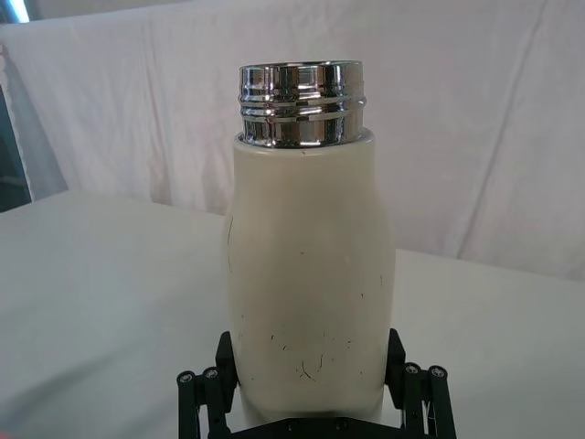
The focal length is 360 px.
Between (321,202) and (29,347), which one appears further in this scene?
(29,347)

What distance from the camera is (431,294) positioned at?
381mm

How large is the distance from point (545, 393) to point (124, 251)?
48.3 cm

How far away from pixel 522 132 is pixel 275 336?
1.284 feet

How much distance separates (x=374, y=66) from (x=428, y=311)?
0.290 m

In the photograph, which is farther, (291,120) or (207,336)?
(207,336)

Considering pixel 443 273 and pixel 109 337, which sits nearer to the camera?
pixel 109 337

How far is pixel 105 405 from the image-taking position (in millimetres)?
266

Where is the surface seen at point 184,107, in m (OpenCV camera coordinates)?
(-0.182, -0.192, 0.586)

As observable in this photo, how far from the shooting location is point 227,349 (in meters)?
0.160

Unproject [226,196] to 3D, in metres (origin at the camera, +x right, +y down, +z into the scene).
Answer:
(-0.119, -0.050, 0.618)

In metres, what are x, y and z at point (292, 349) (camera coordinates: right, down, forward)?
(-0.001, 0.045, 0.131)

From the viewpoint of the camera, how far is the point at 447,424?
0.132 metres

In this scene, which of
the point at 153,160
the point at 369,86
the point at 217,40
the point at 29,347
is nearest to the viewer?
the point at 29,347

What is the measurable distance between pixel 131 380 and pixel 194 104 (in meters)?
0.432

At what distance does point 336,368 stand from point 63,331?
12.57 inches

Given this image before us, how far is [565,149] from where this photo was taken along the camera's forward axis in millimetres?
380

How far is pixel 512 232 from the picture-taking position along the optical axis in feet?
1.430

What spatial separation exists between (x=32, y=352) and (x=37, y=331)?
0.031 metres

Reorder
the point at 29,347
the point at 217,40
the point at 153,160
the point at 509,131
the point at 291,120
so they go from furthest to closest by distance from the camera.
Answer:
1. the point at 153,160
2. the point at 217,40
3. the point at 509,131
4. the point at 29,347
5. the point at 291,120

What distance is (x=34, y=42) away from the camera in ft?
2.210

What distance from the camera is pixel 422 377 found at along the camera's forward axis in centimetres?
14.8

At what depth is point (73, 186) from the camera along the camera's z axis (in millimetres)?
807
